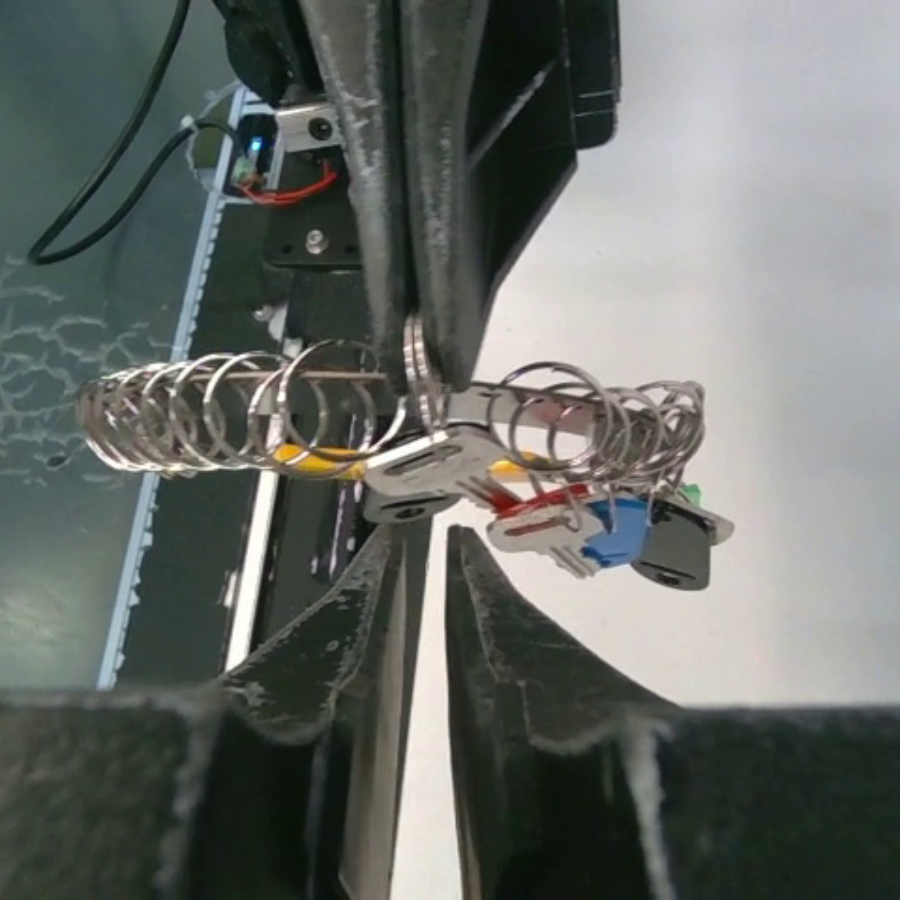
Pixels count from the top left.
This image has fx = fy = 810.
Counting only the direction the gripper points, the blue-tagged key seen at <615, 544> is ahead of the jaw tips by 1.3 cm.
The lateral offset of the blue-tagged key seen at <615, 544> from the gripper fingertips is 4.1 cm to the right.
